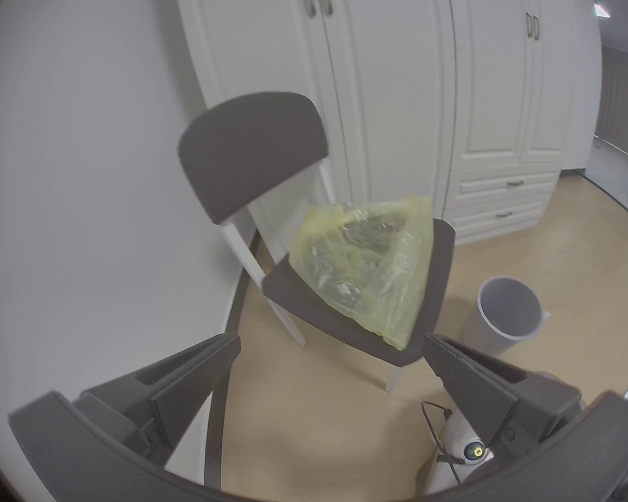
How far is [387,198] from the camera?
731 mm

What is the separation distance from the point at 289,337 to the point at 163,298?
0.493 metres

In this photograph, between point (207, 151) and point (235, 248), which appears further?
point (235, 248)

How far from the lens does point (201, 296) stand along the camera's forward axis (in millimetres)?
717

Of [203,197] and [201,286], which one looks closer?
[203,197]

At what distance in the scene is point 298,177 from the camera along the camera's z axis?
0.670 metres

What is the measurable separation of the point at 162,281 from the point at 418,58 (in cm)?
103.2

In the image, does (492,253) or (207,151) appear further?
(492,253)

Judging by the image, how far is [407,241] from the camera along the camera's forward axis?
1.168 feet

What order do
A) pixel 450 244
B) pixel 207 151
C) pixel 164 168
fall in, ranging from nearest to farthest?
pixel 207 151, pixel 450 244, pixel 164 168

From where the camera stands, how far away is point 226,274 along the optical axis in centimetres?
90.5

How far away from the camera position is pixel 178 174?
65.8 centimetres

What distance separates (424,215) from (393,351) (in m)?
0.313

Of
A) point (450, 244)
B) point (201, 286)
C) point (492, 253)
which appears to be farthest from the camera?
point (492, 253)

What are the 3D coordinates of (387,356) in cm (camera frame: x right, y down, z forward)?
(11.3, 16.8, 28.8)

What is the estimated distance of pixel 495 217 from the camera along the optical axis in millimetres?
781

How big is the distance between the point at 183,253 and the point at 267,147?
0.512 meters

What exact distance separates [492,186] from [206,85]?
1.156 m

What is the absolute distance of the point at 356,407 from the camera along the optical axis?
562 mm

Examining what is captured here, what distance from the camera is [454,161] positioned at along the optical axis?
1.998 feet

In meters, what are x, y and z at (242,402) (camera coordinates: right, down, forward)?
(-0.274, 0.566, 0.643)

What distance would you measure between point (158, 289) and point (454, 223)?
1191mm

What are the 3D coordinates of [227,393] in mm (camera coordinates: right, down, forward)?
(-347, 562, 675)
